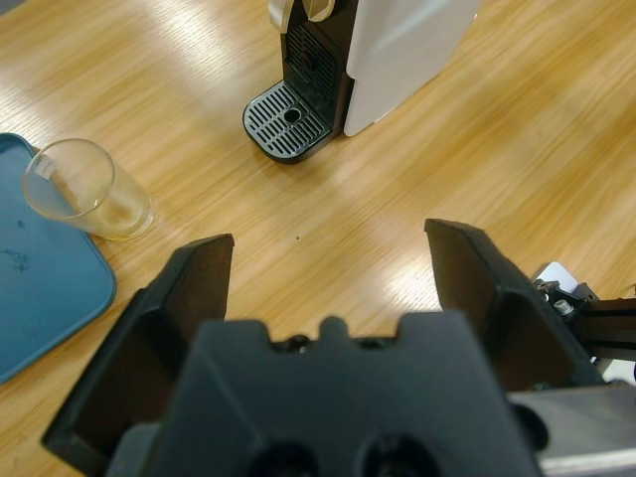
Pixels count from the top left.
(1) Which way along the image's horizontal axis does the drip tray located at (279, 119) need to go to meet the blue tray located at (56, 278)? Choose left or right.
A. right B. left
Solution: B
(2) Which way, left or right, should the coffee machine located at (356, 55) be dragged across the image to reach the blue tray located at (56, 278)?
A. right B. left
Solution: B
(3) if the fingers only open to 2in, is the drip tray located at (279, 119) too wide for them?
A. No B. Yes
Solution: B
